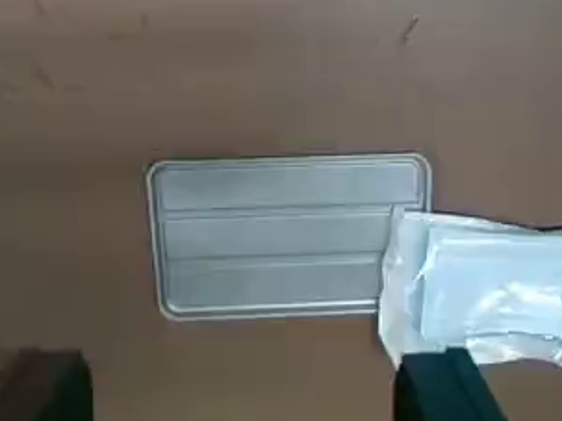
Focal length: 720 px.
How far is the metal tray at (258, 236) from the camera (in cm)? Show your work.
Real size ≈ 20.3 cm
Edges: (153, 241), (388, 233)
Apparent size = sqrt((388 - 153)^2 + (241 - 233)^2) = 235 px
Depth = focal length * real size / apparent size = 720 * 20.3 / 235 = 62.2 cm
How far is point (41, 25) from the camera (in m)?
0.58
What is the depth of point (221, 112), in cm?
59.4
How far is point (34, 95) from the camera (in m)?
0.59
